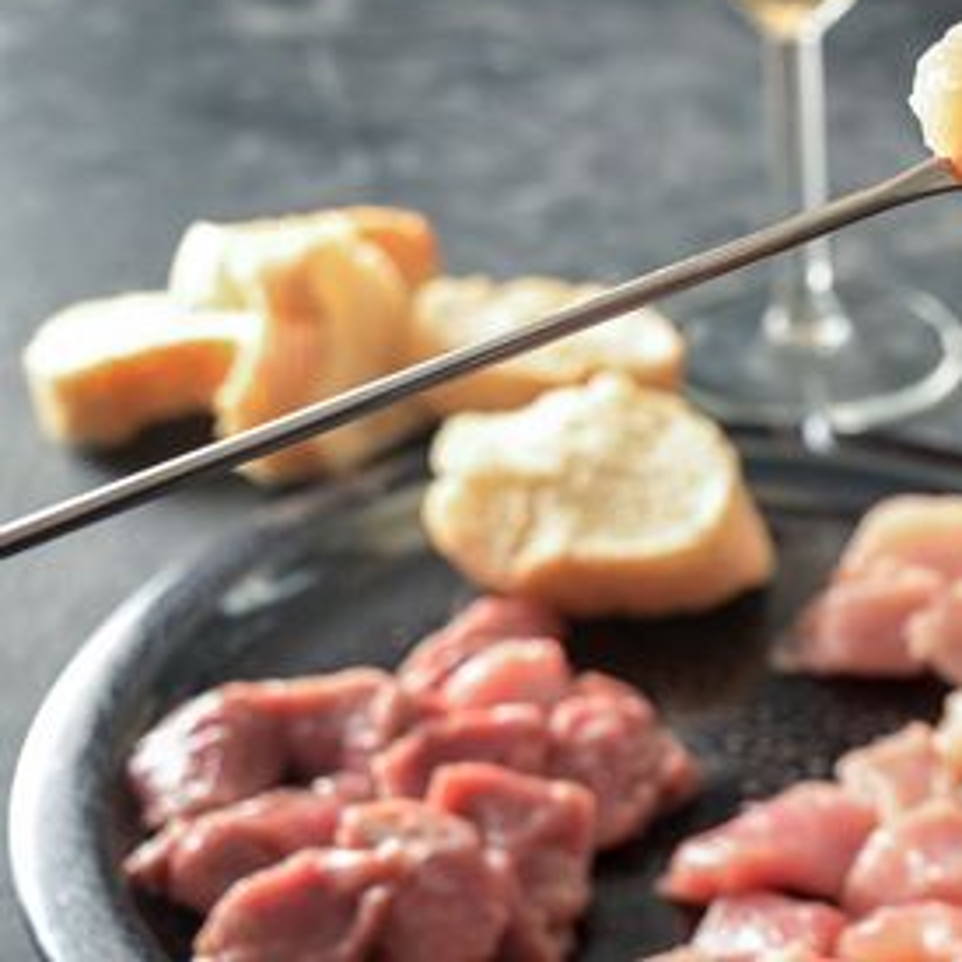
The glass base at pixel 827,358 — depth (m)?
It's roughly 0.961m from the lens.

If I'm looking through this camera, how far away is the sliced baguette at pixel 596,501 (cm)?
It's 85.2cm away.

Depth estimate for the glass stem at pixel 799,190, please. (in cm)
It's about 94.5cm away.

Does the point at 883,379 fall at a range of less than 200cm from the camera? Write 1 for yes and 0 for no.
1

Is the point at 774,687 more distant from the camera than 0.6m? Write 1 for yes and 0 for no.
1

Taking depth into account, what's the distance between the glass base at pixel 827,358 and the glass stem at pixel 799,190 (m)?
About 0.041m.

